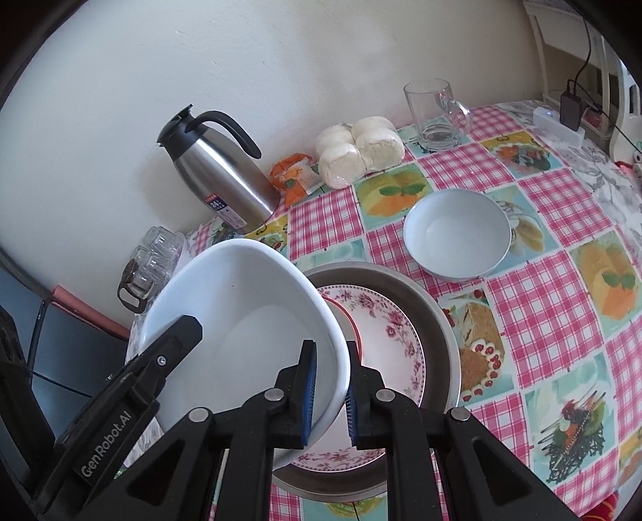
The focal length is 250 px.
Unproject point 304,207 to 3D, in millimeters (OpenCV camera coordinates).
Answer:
(-38, -136, 432)

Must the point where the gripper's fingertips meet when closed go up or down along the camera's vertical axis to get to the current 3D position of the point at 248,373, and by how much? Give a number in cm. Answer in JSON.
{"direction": "down", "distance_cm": 2.3}

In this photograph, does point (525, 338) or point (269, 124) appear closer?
point (525, 338)

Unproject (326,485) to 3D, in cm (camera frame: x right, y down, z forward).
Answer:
(0.1, 17.1, 15.6)

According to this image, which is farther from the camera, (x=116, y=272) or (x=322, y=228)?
(x=116, y=272)

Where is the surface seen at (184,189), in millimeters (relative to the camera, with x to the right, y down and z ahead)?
(-381, -253, 556)

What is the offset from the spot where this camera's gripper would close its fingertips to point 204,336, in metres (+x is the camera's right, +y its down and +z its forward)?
(-0.081, -0.001, 0.017)

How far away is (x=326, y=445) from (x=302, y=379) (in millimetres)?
153

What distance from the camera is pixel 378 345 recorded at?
0.227m

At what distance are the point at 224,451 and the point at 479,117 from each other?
0.593 metres

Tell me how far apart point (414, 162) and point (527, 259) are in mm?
249

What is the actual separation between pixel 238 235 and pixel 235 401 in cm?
43.0

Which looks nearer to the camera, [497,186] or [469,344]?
[469,344]

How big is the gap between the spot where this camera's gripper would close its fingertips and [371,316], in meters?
0.121

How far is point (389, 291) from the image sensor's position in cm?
22.4

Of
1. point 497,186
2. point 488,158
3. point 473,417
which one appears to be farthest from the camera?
point 488,158

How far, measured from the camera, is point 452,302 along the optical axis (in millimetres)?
243

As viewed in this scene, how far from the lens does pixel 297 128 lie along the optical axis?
0.466 metres

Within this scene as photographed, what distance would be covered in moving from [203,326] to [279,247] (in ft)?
0.937

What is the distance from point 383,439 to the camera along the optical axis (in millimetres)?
65

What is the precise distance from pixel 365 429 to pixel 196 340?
111 millimetres

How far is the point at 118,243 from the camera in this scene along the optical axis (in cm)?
66.7

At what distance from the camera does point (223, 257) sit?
0.404 ft

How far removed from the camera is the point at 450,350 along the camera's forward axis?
171 millimetres

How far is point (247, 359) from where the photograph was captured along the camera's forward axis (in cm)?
15.2

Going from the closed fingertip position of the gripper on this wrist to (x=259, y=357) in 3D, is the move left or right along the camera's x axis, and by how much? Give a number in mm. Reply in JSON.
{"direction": "left", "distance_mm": 44}

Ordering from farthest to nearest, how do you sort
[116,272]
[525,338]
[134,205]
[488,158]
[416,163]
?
[116,272]
[134,205]
[416,163]
[488,158]
[525,338]
